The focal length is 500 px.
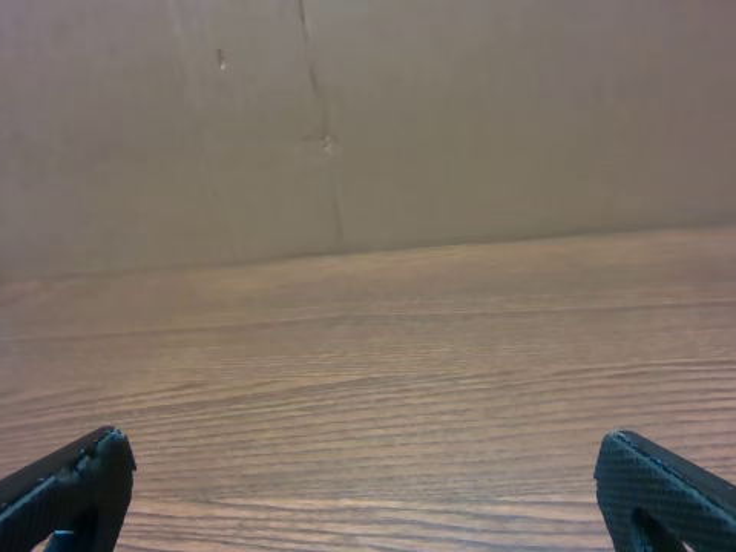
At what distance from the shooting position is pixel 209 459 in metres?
0.352

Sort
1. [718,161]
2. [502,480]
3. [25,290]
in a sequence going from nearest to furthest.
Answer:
[502,480] → [718,161] → [25,290]

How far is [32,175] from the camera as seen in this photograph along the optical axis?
24.91 inches

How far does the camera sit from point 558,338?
428mm

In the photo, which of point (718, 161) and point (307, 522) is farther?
point (718, 161)

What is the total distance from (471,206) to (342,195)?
159 mm

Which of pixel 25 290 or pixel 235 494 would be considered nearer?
pixel 235 494

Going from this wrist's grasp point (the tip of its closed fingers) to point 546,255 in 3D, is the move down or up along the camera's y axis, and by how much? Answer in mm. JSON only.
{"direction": "up", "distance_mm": 58}

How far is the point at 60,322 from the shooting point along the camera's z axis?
575 mm

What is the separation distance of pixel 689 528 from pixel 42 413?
49.0cm

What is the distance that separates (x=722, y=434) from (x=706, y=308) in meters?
0.162

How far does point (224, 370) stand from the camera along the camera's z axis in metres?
0.447

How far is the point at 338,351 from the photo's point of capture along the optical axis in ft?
1.486

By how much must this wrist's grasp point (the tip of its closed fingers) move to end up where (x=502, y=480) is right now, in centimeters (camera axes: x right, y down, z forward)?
(8.4, 9.1, 21.1)

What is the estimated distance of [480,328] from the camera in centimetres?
45.8

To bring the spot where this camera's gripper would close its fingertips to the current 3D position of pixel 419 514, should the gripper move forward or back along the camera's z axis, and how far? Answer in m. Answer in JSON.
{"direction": "forward", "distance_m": 0.197}

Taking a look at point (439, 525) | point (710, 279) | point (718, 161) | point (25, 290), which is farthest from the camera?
point (25, 290)

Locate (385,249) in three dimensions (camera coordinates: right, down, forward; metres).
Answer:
(0.023, -0.035, 0.646)

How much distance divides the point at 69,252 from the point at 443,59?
0.555m

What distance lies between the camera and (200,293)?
59.6 centimetres

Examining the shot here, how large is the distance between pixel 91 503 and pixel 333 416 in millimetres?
305

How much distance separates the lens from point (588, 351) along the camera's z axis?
40.8 centimetres

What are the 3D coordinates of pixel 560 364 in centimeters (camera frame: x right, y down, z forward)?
(15.4, 7.0, 39.9)

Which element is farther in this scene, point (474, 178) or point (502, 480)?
point (474, 178)

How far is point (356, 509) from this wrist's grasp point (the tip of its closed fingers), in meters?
0.231

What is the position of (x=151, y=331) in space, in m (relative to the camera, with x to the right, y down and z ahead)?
(-0.232, 0.060, 0.529)

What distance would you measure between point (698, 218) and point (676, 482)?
0.636m
